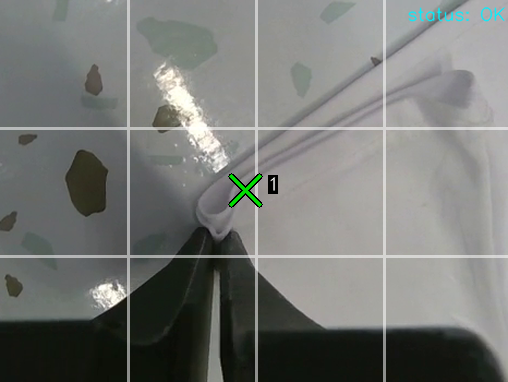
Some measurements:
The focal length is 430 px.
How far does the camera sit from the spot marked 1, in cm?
15.1 cm

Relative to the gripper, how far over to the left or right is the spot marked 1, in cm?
right 1.0 cm

